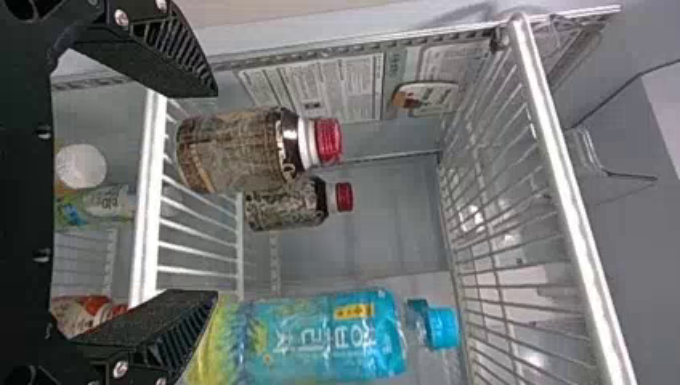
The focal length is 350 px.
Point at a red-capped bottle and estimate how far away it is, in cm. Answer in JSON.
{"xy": [291, 206], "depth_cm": 40.9}
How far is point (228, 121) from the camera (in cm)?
26.9
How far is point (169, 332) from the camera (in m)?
0.129
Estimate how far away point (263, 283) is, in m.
0.529
